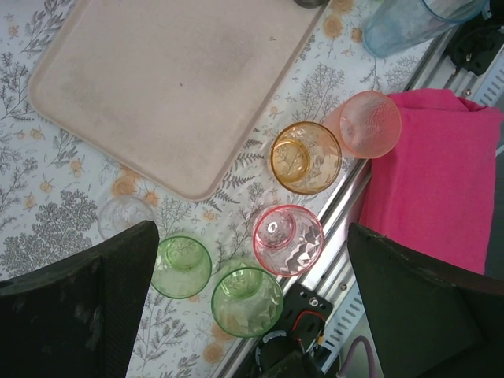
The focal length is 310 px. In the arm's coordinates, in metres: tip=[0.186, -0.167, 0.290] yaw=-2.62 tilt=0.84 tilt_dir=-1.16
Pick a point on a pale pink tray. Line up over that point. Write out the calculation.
Pale pink tray: at (174, 87)
Going straight down, the gripper lands at: (229, 195)
Error right in the image ≈ -0.074 m
Error up in the image ≈ 0.146 m
Image right, in the arm's axes = (cos(yaw), sin(yaw)) = (cos(-2.62), sin(-2.62)) = (-0.867, -0.498)
Image up, in the arm's axes = (-sin(yaw), cos(yaw)) = (0.498, -0.867)
Move = error right × image right + error up × image up = -0.074 × (-0.867, -0.498) + 0.146 × (0.498, -0.867) = (0.137, -0.090) m
Target = tip + move = (0.186, -0.167) + (0.137, -0.090) = (0.323, -0.257) m
Length of the move = √(0.137² + (-0.090)²) = 0.164 m
Lined up to begin with (within 0.02 m)? 0.164 ≥ 0.02, so no
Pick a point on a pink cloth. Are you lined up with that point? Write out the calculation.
Pink cloth: at (441, 181)
Going straight down, the gripper lands at: (229, 195)
Error right in the image ≈ 0.285 m
Error up in the image ≈ 0.018 m
Image right, in the arm's axes = (cos(yaw), sin(yaw)) = (cos(-2.62), sin(-2.62)) = (-0.867, -0.498)
Image up, in the arm's axes = (-sin(yaw), cos(yaw)) = (0.498, -0.867)
Move = error right × image right + error up × image up = 0.285 × (-0.867, -0.498) + 0.018 × (0.498, -0.867) = (-0.238, -0.158) m
Target = tip + move = (0.186, -0.167) + (-0.238, -0.158) = (-0.052, -0.325) m
Length of the move = √((-0.238)² + (-0.158)²) = 0.286 m
Lined up (within 0.02 m)? 0.286 ≥ 0.02, so no
